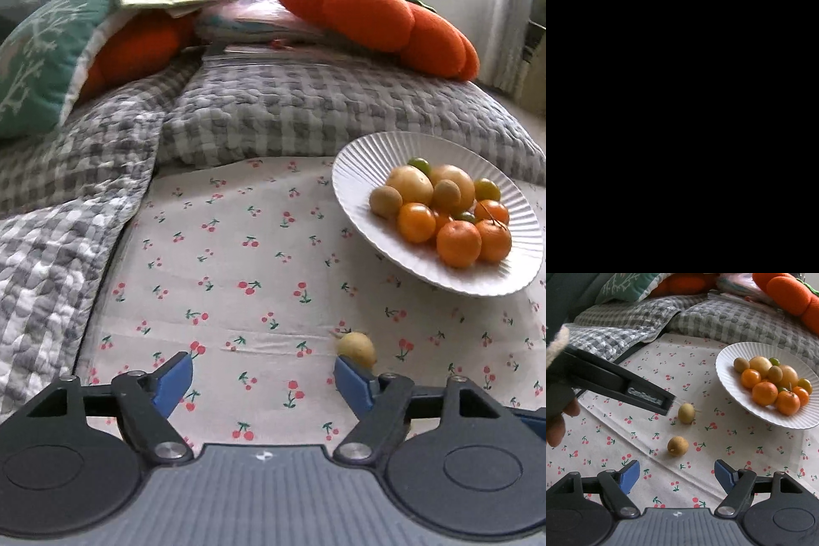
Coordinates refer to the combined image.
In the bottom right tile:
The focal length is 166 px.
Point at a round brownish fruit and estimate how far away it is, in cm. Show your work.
Location: (677, 446)
Opposite edges: (671, 455), (683, 437)
Span in the image = √((683 - 671)² + (455 - 437)²) = 22 px
True span ≈ 2.7 cm
Depth = focal length · true span / span in the image = 166 · 2.7 / 22 = 20.4 cm
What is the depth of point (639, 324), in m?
0.374
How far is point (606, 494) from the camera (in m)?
0.068
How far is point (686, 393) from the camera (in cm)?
27.2
